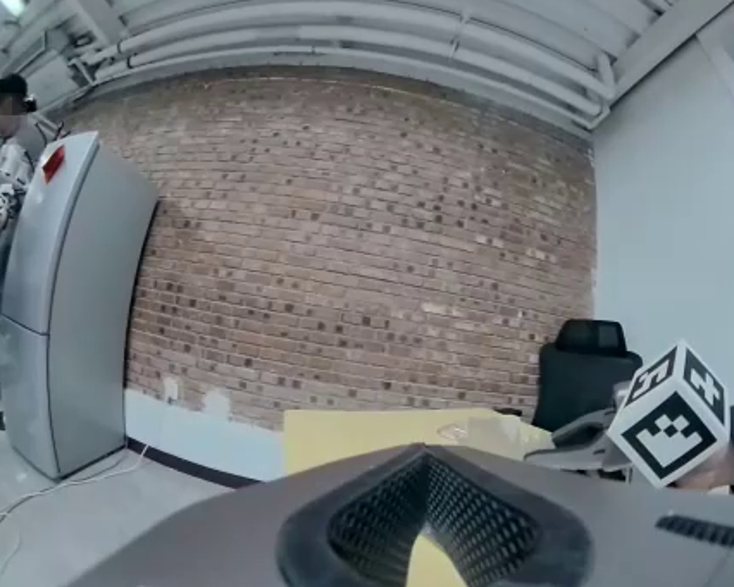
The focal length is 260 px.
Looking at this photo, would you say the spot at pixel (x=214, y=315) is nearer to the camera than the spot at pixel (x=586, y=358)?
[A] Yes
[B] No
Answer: [B]
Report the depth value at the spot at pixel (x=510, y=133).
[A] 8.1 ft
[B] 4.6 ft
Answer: [B]
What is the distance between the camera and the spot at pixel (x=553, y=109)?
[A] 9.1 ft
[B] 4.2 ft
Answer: [B]
